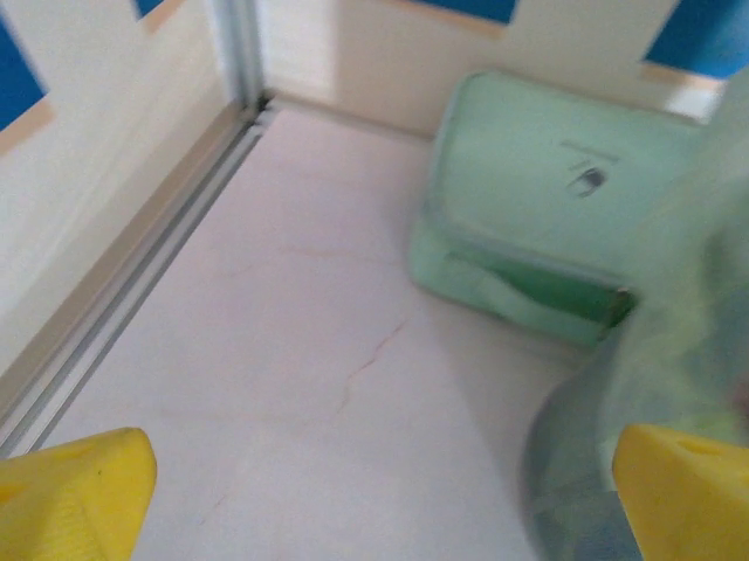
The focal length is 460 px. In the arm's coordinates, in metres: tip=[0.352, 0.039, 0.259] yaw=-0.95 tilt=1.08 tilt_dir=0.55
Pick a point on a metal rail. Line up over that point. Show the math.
Metal rail: pixel (142, 282)
Spot straight below the gripper: (332, 560)
Offset right in the image: about -0.168 m
Offset up in the image: about 0.198 m
Image right, in the arm's axes = (cos(yaw), sin(yaw)) = (cos(-0.95), sin(-0.95)) = (0.582, -0.813)
Image up, in the arm's axes = (-sin(yaw), cos(yaw)) = (0.813, 0.582)
Move = offset right * image right + offset up * image up = -0.168 * (0.582, -0.813) + 0.198 * (0.813, 0.582) = (0.063, 0.252) m
New position = tip + move = (0.352, 0.039) + (0.063, 0.252) = (0.415, 0.291) m
Distance to move = sqrt(0.063^2 + 0.252^2) = 0.260 m
Lined up already (within 0.02 m)? 0.260 >= 0.02, so no
